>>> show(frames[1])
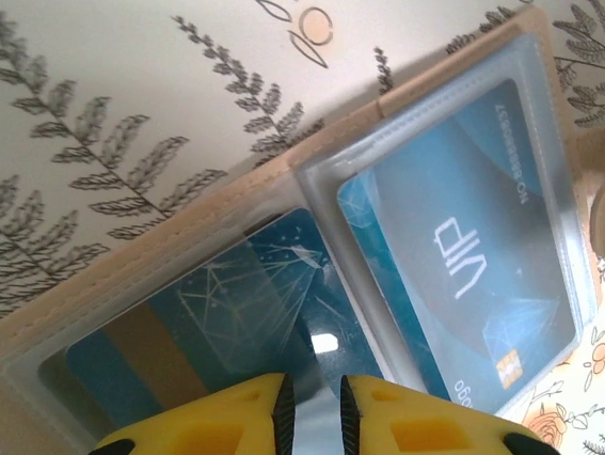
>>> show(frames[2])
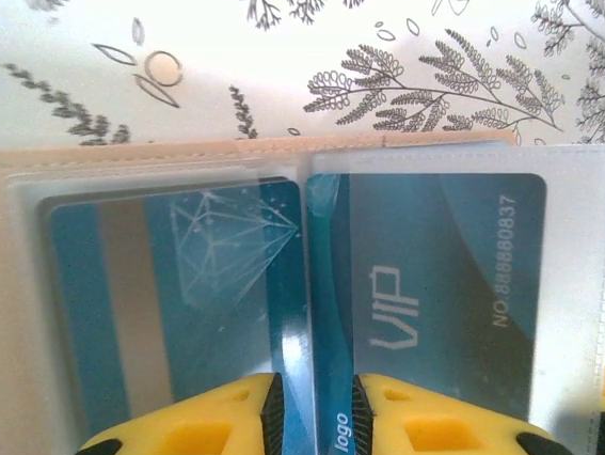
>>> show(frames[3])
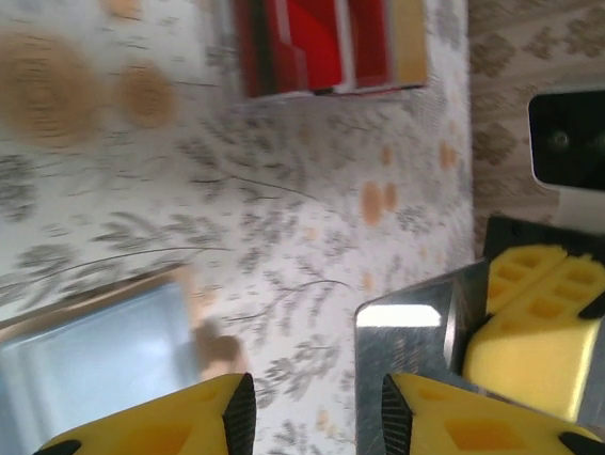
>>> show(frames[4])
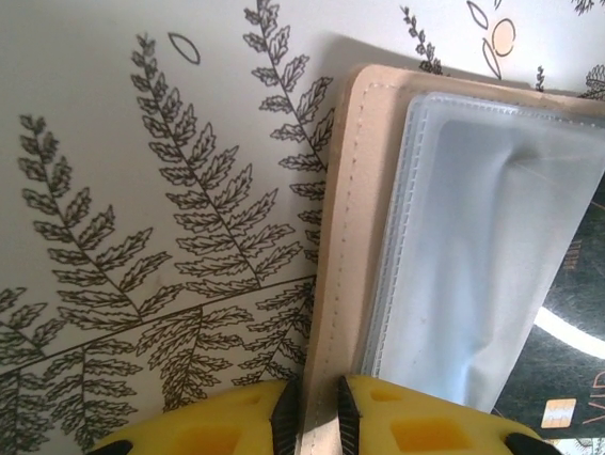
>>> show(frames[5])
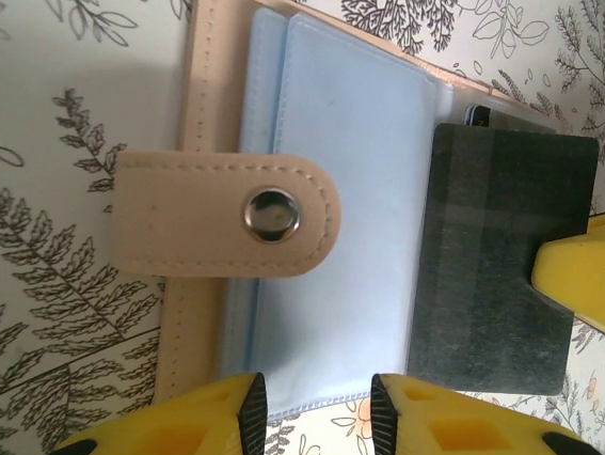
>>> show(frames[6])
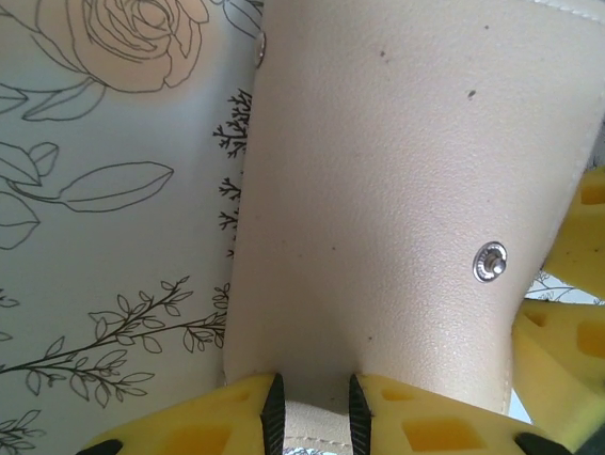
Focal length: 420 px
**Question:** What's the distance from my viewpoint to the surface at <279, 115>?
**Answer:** About 3.2 inches

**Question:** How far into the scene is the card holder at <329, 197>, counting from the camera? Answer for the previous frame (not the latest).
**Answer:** About 2.9 inches

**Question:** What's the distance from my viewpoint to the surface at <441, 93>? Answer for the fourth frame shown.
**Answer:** About 3.0 inches

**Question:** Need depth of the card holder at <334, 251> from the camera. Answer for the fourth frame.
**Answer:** About 3.1 inches

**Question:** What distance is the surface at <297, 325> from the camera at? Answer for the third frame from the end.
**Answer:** About 3.4 inches

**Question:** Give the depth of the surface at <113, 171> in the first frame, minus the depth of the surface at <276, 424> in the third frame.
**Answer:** -6.9 inches

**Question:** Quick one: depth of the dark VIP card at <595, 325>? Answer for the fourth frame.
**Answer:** About 4.8 inches

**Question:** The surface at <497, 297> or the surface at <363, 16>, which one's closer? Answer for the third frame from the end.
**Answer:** The surface at <363, 16>

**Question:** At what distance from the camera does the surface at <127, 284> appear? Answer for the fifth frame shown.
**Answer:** About 3.5 inches

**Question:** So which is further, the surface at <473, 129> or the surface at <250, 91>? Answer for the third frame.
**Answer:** The surface at <473, 129>

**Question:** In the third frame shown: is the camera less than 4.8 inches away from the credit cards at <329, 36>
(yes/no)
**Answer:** No

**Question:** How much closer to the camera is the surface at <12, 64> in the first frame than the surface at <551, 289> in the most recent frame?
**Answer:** 3.8 inches

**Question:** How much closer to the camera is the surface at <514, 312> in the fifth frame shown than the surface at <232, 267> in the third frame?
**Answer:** 3.6 inches

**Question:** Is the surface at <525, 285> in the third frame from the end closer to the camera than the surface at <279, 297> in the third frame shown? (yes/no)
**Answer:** Yes

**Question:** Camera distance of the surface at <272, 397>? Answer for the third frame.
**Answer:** About 9.9 inches

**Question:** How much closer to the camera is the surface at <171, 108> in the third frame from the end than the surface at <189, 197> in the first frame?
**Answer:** 0.9 inches

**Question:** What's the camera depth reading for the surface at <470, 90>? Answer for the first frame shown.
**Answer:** About 3.7 inches

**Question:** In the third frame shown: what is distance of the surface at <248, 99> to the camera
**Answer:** About 9.1 inches

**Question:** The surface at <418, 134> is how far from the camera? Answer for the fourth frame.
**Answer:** About 3.1 inches

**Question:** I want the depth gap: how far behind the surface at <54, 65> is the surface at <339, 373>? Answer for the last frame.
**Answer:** About 0.8 inches

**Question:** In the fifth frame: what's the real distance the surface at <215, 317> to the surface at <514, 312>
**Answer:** About 3.8 inches

